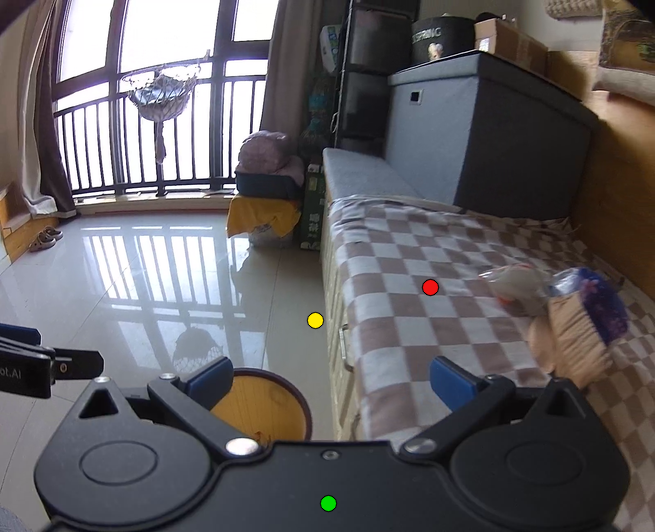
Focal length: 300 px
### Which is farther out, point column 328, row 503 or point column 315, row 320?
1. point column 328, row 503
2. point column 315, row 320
2

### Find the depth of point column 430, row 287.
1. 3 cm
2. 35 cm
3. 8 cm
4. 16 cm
2

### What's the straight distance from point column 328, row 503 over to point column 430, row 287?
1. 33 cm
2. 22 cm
1

